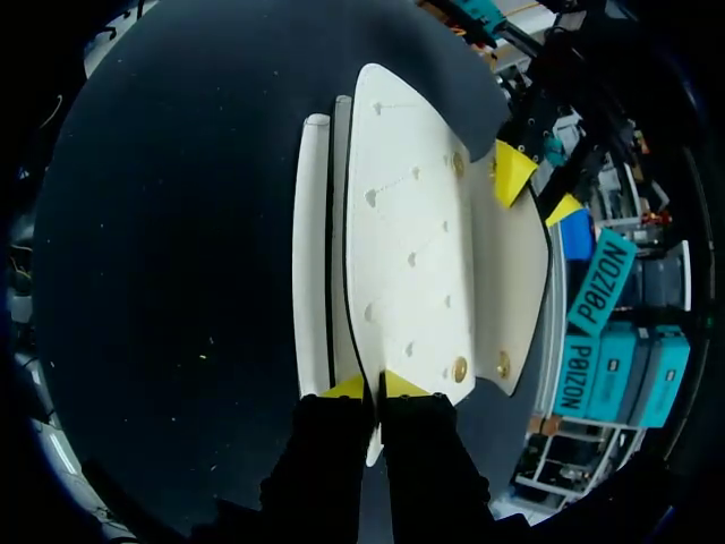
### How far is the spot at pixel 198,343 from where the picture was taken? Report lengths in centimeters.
9.6 centimeters

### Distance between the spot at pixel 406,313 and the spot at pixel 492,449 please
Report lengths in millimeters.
364 millimeters

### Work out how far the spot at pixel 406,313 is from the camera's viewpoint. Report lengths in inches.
4.7 inches

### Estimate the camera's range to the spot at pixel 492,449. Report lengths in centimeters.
29.5 centimeters

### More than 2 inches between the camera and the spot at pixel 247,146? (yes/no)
Yes

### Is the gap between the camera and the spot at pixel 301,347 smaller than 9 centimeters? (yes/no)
No

